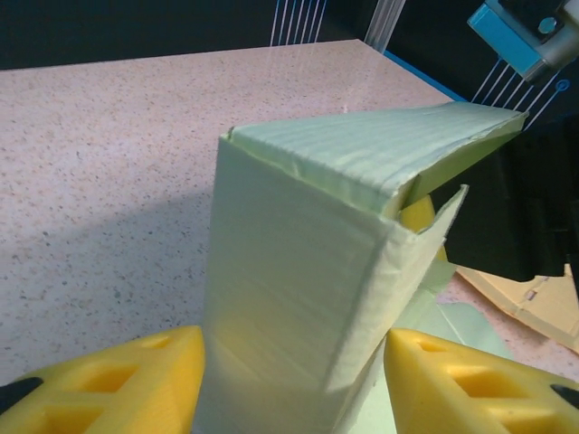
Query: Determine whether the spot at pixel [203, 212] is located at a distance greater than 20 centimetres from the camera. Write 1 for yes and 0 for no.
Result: 1
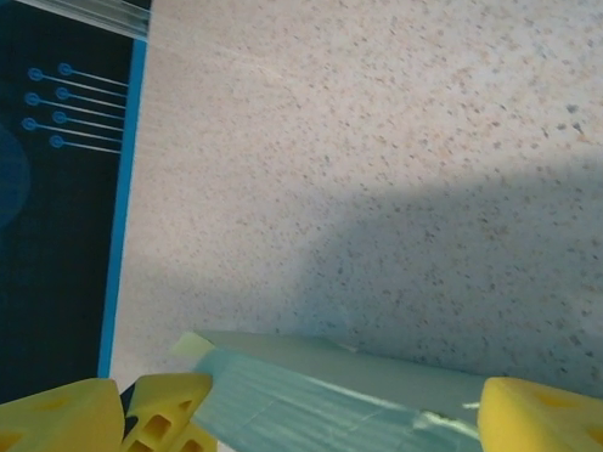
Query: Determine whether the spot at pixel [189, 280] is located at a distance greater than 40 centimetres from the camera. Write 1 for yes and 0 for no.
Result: 1
